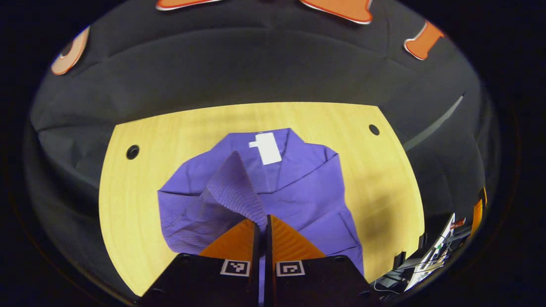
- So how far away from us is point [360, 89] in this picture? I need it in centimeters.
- Approx. 47.1 cm
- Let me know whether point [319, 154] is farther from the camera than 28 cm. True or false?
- True
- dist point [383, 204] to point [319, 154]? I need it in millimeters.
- Approx. 291 mm
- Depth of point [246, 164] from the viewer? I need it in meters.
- Approx. 0.399 m
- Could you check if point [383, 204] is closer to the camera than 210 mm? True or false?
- False
